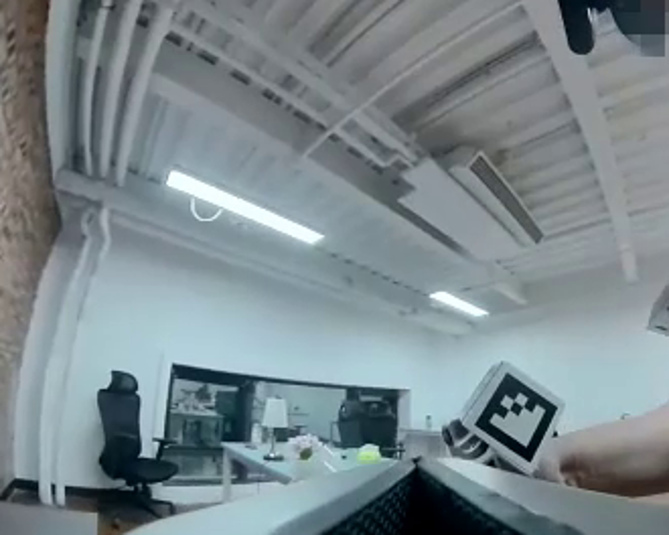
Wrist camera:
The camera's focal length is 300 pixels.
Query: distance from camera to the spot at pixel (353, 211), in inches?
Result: Somewhere near 119.1 in.
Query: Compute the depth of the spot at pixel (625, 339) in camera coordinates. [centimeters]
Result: 260.4 cm.
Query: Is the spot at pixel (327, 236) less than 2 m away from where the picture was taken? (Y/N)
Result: N
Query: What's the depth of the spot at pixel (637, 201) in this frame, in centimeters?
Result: The depth is 205.1 cm.
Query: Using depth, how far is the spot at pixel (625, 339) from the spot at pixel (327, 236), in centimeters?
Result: Around 391.6 cm.
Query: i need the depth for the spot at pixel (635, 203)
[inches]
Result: Maybe 81.9 in.
